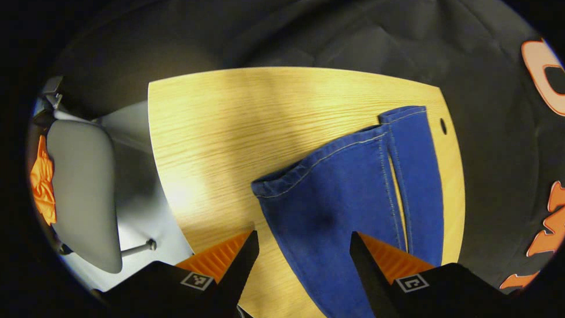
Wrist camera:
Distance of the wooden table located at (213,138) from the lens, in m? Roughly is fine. About 0.16 m
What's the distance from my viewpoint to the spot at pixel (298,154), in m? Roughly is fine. About 0.19 m
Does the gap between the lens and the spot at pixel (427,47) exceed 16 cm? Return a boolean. True
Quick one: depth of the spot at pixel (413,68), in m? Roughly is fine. About 0.48 m
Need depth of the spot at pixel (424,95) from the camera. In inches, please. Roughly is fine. About 14 in
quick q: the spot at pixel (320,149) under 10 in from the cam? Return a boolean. True
